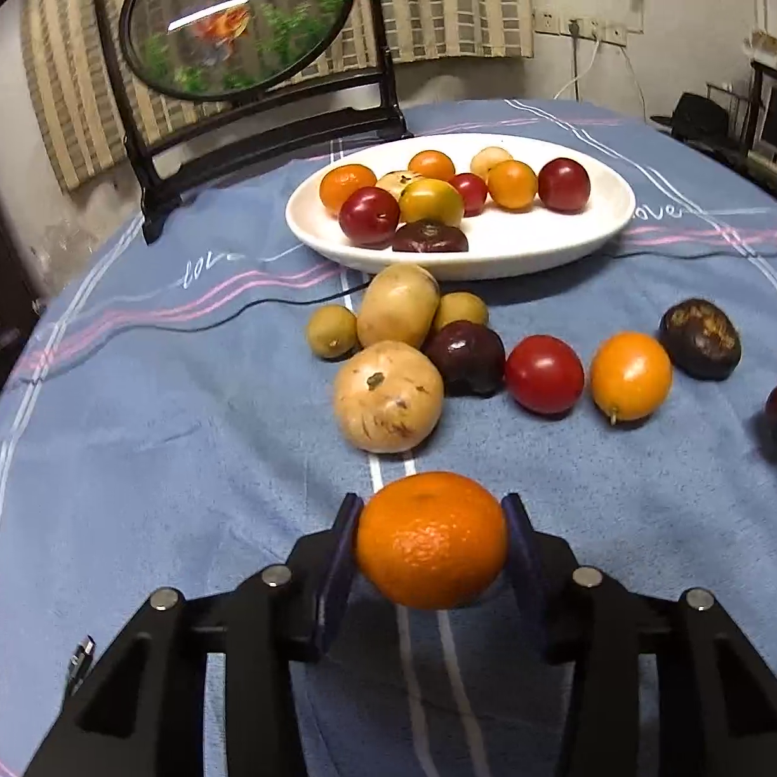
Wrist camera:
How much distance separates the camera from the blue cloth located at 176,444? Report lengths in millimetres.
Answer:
about 159 millimetres
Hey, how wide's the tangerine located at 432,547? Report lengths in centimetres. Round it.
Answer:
about 4 centimetres
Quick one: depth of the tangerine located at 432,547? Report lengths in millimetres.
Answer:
about 91 millimetres
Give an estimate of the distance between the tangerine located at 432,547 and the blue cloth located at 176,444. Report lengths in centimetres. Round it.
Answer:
about 14 centimetres
